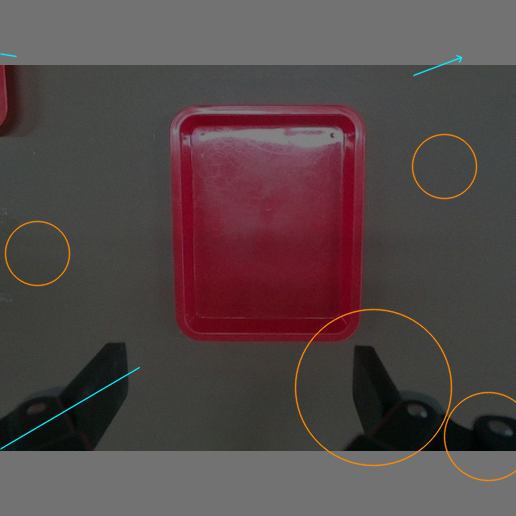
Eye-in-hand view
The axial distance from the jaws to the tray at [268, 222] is 402 millimeters.
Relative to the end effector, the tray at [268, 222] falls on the right.
